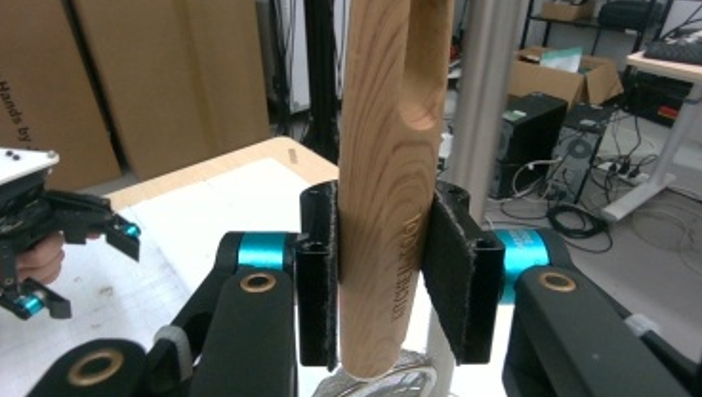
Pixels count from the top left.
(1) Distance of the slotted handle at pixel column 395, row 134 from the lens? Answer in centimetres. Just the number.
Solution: 8
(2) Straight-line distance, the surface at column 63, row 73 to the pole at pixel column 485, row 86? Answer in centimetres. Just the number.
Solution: 190
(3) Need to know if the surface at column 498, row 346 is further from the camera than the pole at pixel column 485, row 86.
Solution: yes
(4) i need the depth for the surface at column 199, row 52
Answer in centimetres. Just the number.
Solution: 180
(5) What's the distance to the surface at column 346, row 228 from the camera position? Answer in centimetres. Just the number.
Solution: 10
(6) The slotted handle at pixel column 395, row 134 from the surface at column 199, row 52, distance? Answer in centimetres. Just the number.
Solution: 195
